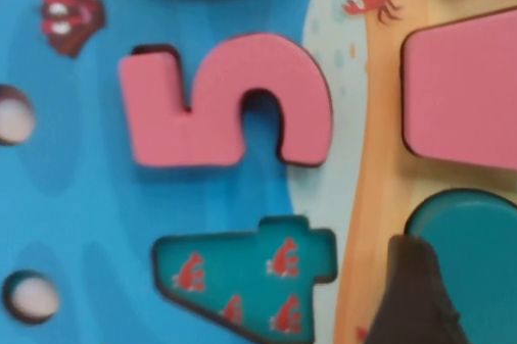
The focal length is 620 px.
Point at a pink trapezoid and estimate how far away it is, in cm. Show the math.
Location: (500, 89)
Opposite edges: (496, 12), (496, 166)
Span in pixels = 166 − 12 = 154 px
Physical span ≈ 2.8 cm
Depth = focal length × physical span ÷ span in pixels = 620 × 2.8 ÷ 154 = 11.3 cm
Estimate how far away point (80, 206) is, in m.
0.125
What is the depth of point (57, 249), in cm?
12.7
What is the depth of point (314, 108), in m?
0.115
